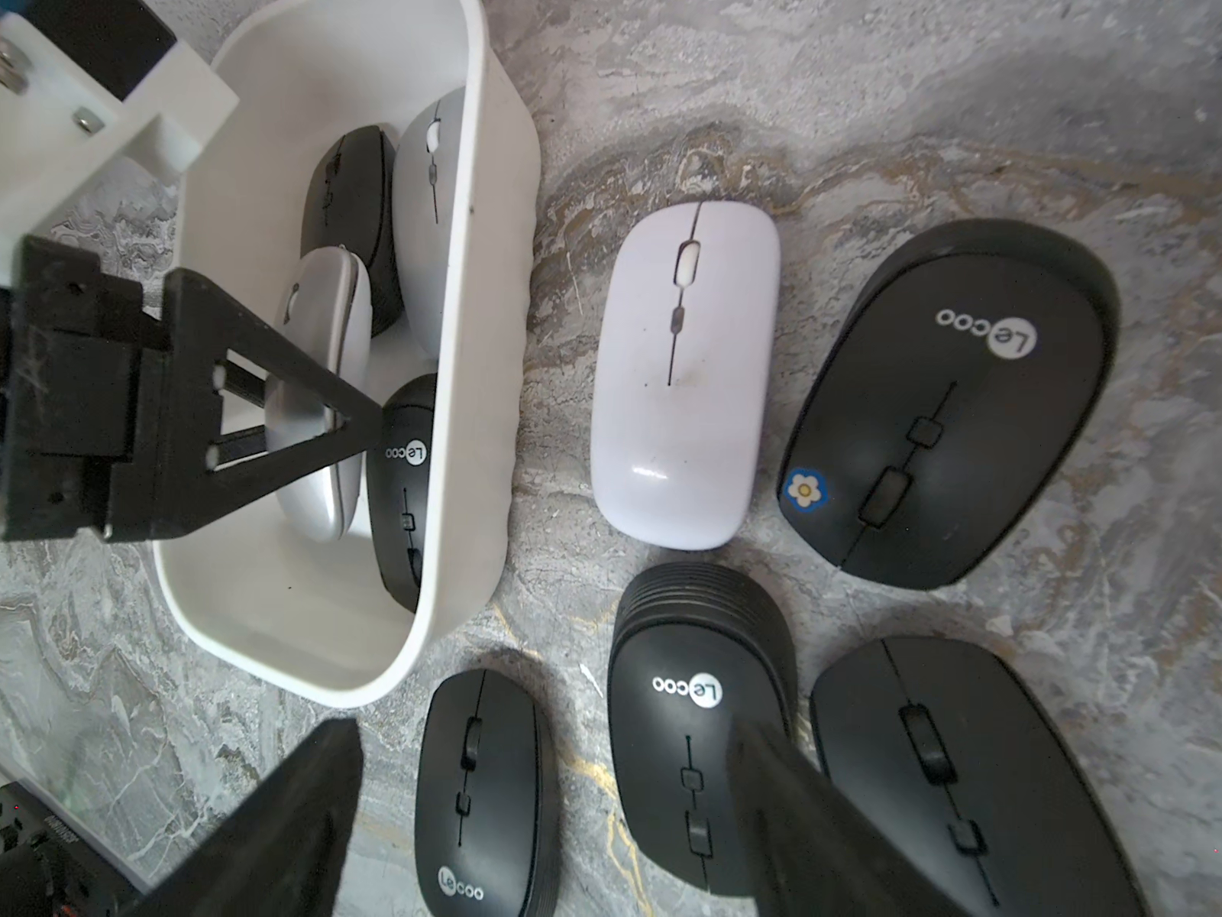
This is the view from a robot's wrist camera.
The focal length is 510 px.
Input: Placing cropped thumbnails of the mice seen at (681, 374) and the grey mouse seen at (427, 157) side by side in their original left-to-right order, which would be at the left end, the grey mouse seen at (427, 157) or the mice?
Output: the grey mouse
Input: If I exchange the positions of the mice and the grey mouse seen at (427, 157), which way does the grey mouse seen at (427, 157) travel in this photo, left or right?
Output: right
Input: Suppose you tipped the photo onto its side so its top edge faced right. Which of the mice or the grey mouse seen at (427, 157) would sit nearer the left edge?
Output: the mice
Input: In standard pixel coordinates, does the black mouse seen at (961, 380) have a larger x-coordinate than the white mouse seen at (325, 307)?
Output: yes
Input: In image coordinates where y increases downward, which object has the smaller y value: the white mouse seen at (325, 307) or the grey mouse seen at (427, 157)?
Output: the grey mouse
